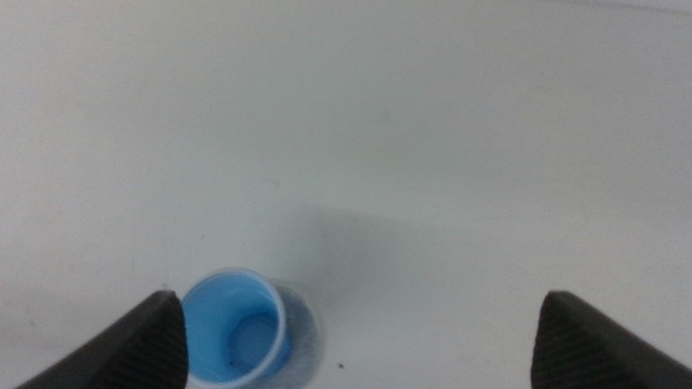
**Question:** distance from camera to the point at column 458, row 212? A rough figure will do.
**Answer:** Roughly 44 centimetres from the viewpoint.

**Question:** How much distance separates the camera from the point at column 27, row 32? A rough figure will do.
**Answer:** Its depth is about 57 centimetres.

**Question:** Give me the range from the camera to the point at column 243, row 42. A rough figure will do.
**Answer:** 53 centimetres, roughly.

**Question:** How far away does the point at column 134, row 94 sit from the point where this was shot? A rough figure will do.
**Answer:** 52 centimetres or so.

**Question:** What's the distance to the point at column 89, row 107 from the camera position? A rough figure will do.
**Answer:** 52 centimetres.

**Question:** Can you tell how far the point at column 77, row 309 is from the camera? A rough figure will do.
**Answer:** It's 44 centimetres away.

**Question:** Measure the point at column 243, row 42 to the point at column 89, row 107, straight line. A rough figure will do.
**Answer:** About 16 centimetres.

